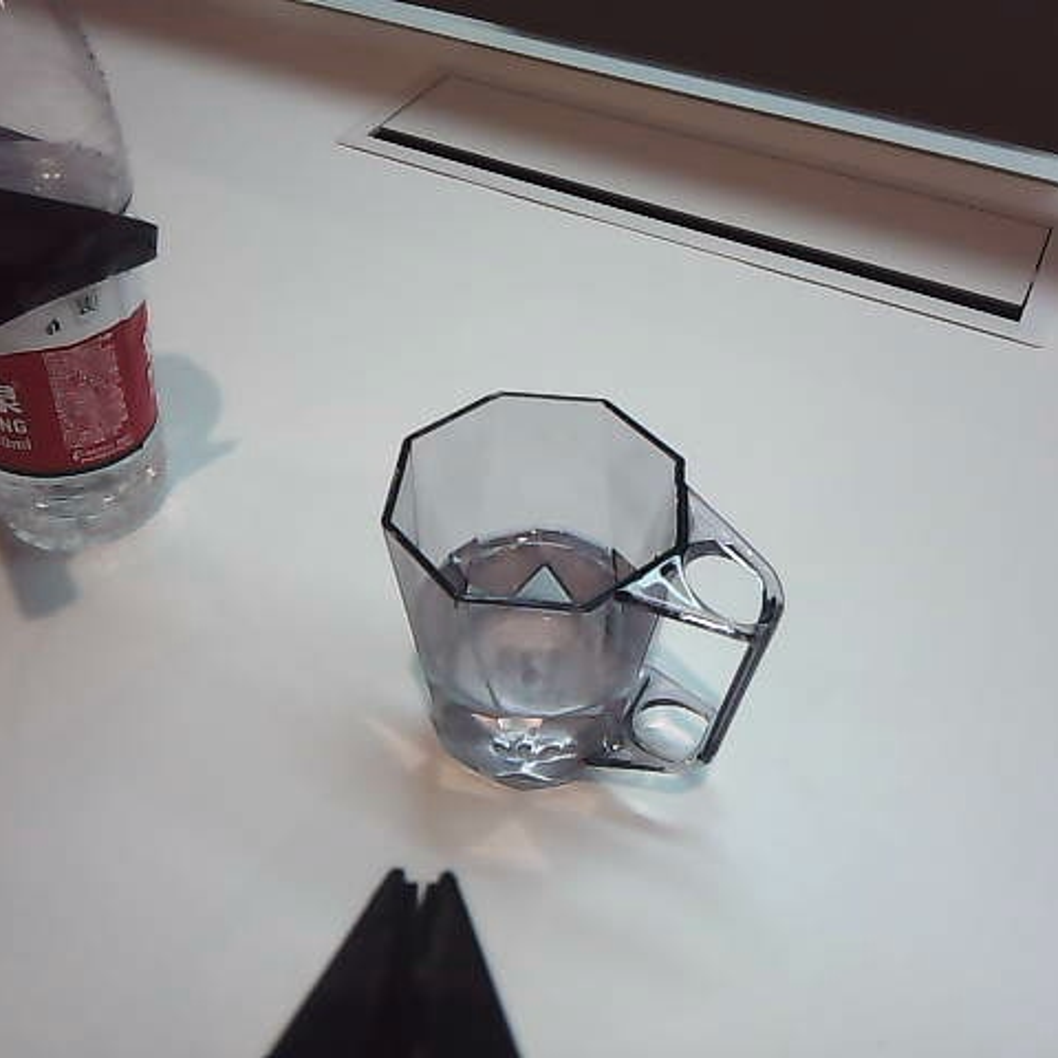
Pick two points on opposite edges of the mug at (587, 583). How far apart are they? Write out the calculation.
Physical span ≈ 11.9 cm
Edge pixels: (540, 396), (635, 768)
Apparent span = √((635 − 540)² + (768 − 396)²) = 384 px
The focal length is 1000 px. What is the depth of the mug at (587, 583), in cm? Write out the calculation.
Depth = focal length × physical span ÷ apparent span = 1000 × 11.9 ÷ 384 = 31.0 cm
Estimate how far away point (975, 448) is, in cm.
41.9
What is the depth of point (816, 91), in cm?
59.1
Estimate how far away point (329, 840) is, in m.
0.299
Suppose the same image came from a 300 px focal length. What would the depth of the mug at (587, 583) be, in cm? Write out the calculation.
Depth = focal length × physical span ÷ apparent span = 300 × 11.9 ÷ 384 = 9.3 cm
